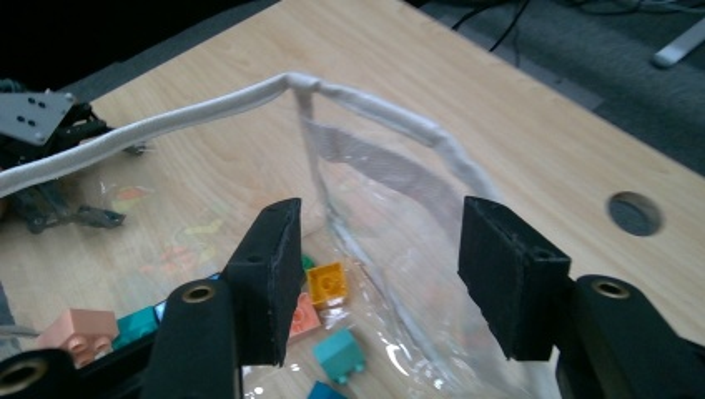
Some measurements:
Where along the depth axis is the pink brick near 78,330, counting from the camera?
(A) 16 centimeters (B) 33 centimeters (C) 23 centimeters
(C) 23 centimeters
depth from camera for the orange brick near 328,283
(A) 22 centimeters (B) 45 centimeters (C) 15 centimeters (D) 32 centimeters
(D) 32 centimeters
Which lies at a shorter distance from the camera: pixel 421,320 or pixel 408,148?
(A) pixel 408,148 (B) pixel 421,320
(B) pixel 421,320
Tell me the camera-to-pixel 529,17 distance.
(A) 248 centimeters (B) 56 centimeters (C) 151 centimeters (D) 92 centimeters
(C) 151 centimeters
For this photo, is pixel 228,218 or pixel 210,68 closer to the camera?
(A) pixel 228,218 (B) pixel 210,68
(A) pixel 228,218
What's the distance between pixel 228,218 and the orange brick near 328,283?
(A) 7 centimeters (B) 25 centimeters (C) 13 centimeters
(C) 13 centimeters
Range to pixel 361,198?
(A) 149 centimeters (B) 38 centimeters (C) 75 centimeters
(B) 38 centimeters
